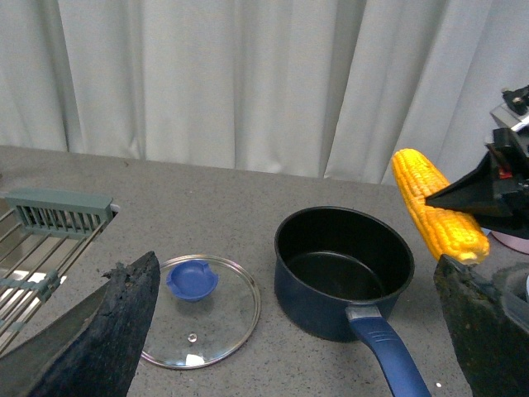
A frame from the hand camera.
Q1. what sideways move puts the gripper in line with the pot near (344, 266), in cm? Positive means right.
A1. +10.8

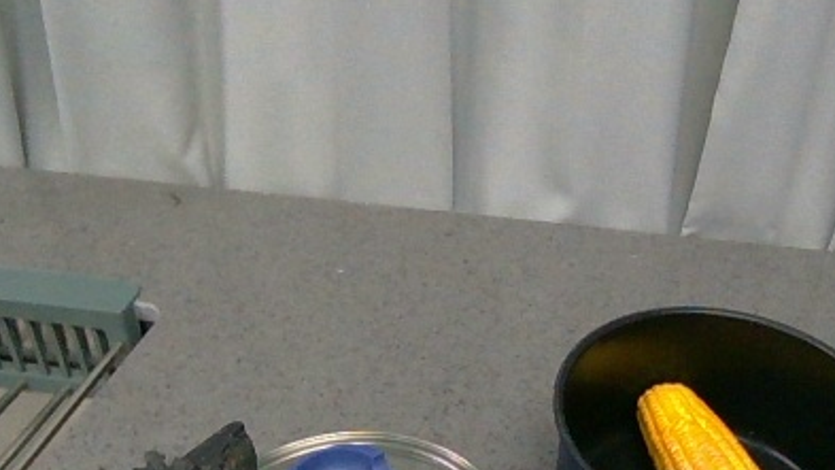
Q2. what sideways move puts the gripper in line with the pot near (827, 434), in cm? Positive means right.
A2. +15.2

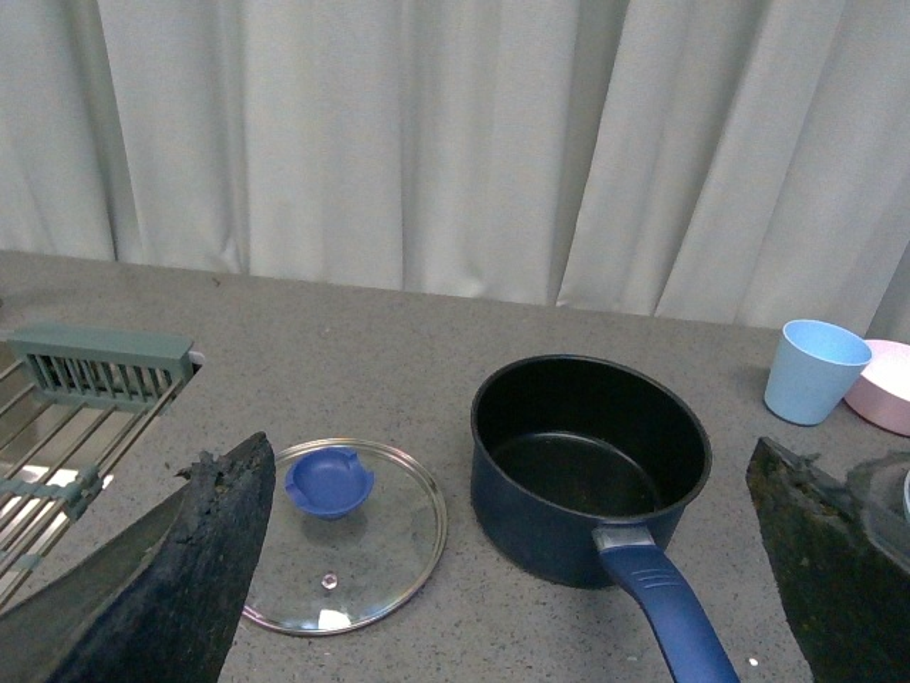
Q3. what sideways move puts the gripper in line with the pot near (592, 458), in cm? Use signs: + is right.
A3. +10.8

